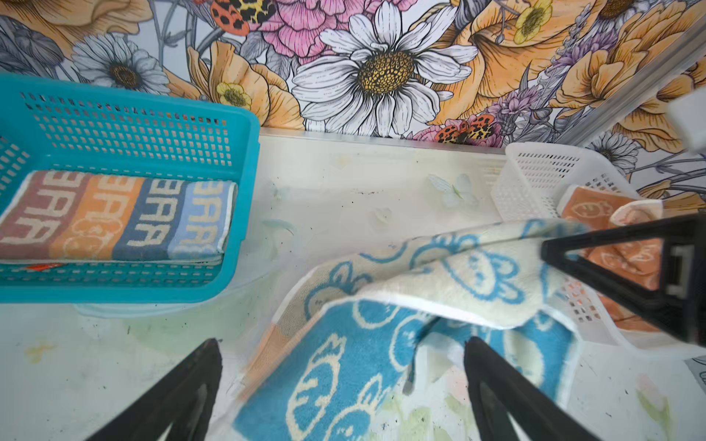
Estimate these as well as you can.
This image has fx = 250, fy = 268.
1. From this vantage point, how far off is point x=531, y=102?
~22.2 in.
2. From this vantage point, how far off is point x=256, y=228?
~15.4 in.
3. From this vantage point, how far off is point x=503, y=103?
~21.9 in.
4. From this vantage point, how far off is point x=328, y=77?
~18.1 in.
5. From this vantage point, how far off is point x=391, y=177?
~20.0 in.
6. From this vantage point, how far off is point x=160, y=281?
~12.8 in.
